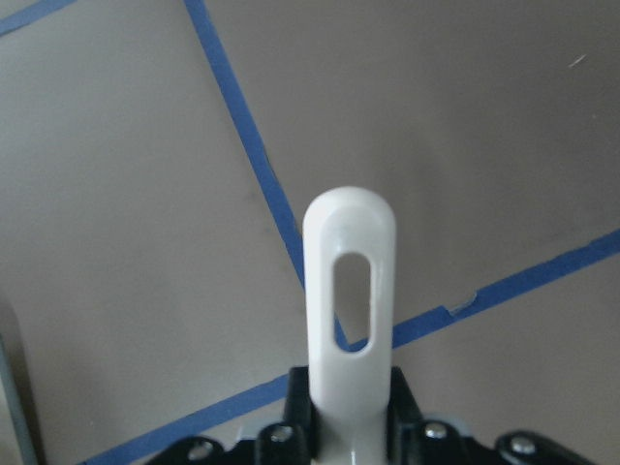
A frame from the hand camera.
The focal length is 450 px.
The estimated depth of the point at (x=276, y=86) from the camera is 234 mm.
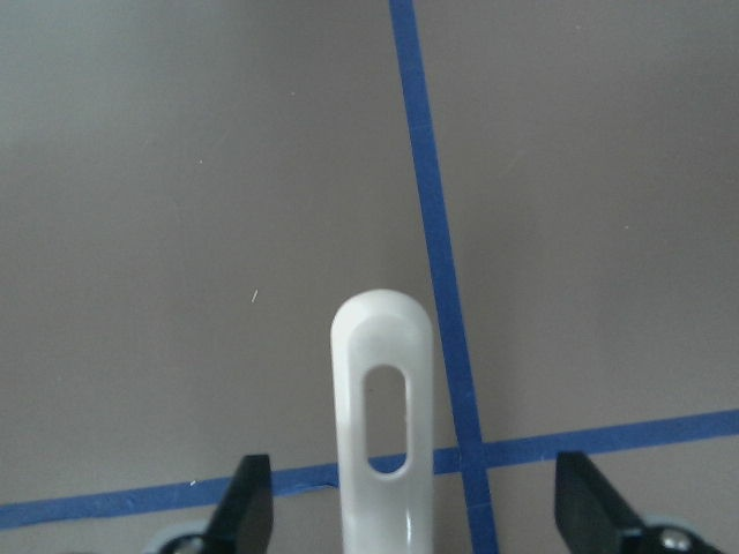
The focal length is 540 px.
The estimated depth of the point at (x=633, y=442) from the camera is 208 mm.
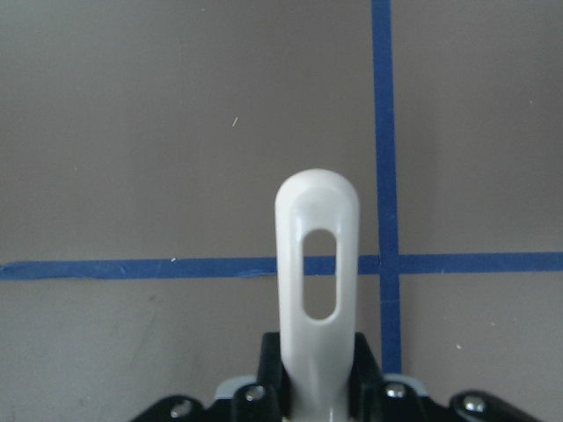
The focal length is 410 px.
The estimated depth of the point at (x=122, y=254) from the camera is 207 mm.
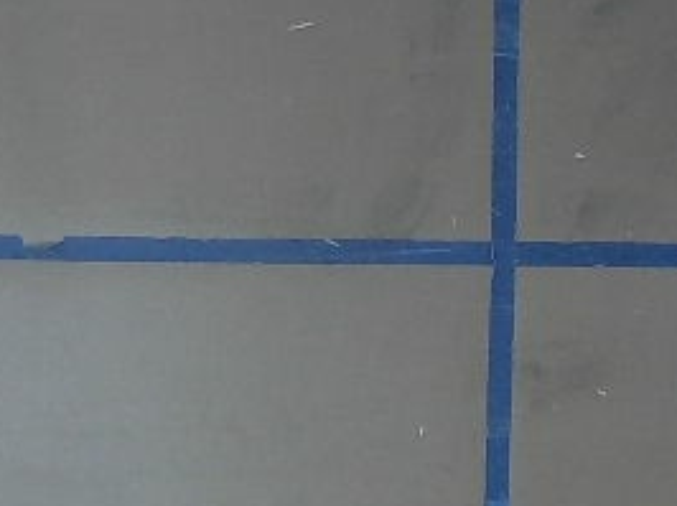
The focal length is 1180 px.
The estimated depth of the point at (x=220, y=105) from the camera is 471 mm.
